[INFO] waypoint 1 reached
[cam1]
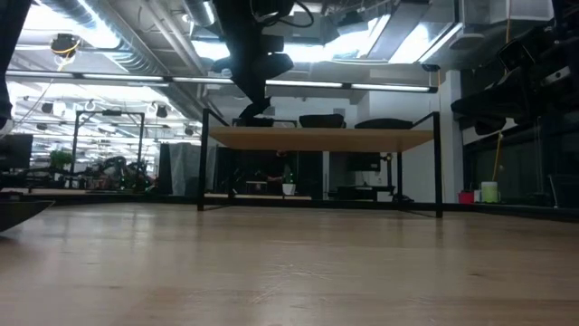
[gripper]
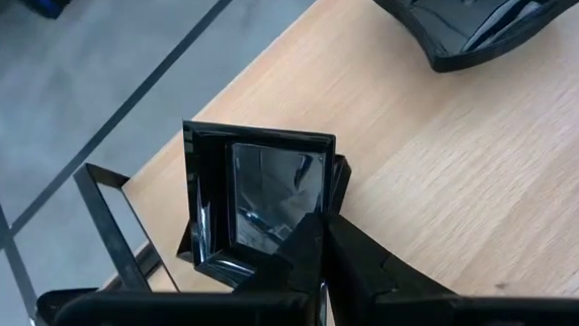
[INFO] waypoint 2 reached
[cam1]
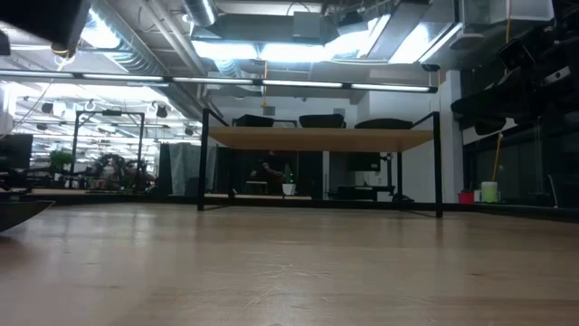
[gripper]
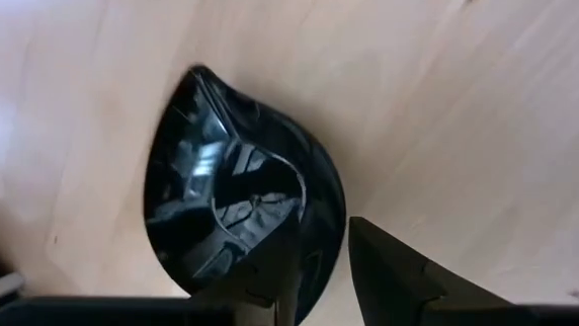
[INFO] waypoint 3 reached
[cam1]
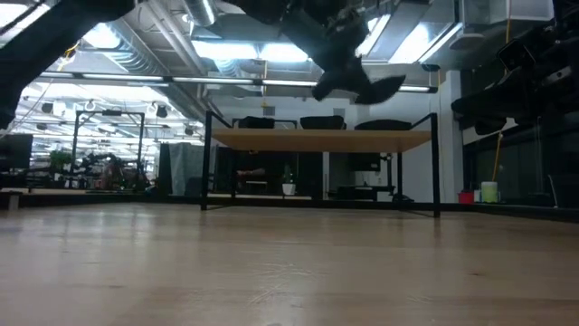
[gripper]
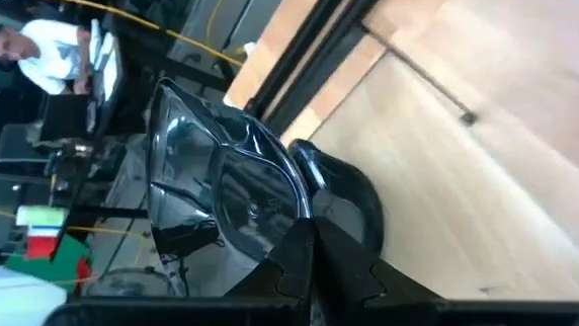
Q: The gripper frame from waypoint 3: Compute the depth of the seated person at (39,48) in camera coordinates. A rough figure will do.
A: About 238 centimeters.
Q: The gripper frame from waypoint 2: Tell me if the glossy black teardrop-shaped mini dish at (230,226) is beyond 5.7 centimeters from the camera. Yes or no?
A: Yes.
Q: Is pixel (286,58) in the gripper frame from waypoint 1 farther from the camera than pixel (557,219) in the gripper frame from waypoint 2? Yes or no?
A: Yes.
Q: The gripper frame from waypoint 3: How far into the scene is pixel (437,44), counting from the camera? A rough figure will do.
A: About 33 centimeters.
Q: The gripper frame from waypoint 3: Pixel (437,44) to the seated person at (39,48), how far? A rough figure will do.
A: About 295 centimeters.
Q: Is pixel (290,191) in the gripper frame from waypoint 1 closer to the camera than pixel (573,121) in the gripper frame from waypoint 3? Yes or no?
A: Yes.
